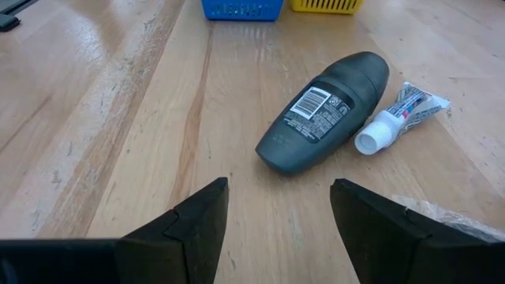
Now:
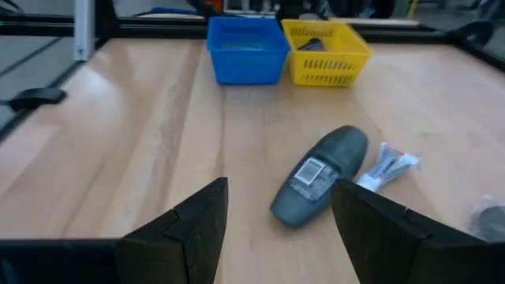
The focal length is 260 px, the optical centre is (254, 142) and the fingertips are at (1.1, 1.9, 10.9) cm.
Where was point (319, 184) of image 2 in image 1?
[323, 118]
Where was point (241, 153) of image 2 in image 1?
[225, 91]
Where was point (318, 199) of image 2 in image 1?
[321, 137]
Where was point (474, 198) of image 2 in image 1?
out of view
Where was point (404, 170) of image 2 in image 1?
[432, 113]
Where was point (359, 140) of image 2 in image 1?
[378, 67]
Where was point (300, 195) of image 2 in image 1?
[297, 132]
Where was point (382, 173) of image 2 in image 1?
[406, 111]
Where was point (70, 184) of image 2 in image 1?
[2, 116]
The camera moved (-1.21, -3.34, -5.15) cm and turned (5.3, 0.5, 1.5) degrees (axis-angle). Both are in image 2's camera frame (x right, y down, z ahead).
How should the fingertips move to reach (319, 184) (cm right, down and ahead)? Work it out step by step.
Match in image 1: (323, 118)
Lens distortion: small
Without the rotation = (323, 118) rotated by (-5.3, -0.5, -1.5) degrees = (320, 140)
Parallax in y = 140 - 184 = -44 px
Pixels from centre = 140 - 142 = -2 px
Depth = (focal length * move down - pixels from centre * move ahead) / parallax = (260 * (-3.34) - (-2) * (-5.15)) / (-44) = (-868.4 - 10.3) / (-44) = -878.7 / (-44) = 20.0 cm
Right of the camera = (x - centre x) * depth / focal length = (319 - 254) * 20.0 / 260 = 5.0 cm
Down from the camera = (y - centre y) * depth / focal length = (184 - 142) * 20.0 / 260 = 3.2 cm
Offset = (right, down, depth) - fingertips = (5.0, 3.2, 20.0) - (1.1, 1.9, 10.9) = (3.9, 1.3, 9.1) cm
Between the fingers? no
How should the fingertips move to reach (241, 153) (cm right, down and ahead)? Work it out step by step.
Match in image 1: (225, 91)
Lens distortion: small
Without the rotation = (225, 91) rotated by (-5.3, -0.5, -1.5) degrees = (222, 116)
Parallax in y = 116 - 153 = -37 px
Pixels from centre = 116 - 142 = -26 px
Depth = (focal length * move down - pixels from centre * move ahead) / parallax = (260 * (-3.34) - (-26) * (-5.15)) / (-37) = (-868.4 - 133.9) / (-37) = -1002.3 / (-37) = 27.1 cm
Right of the camera = (x - centre x) * depth / focal length = (241 - 254) * 27.1 / 260 = -1.4 cm
Down from the camera = (y - centre y) * depth / focal length = (153 - 142) * 27.1 / 260 = 1.1 cm
Offset = (right, down, depth) - fingertips = (-1.4, 1.1, 27.1) - (1.1, 1.9, 10.9) = (-2.5, -0.8, 16.2) cm
Between the fingers? no
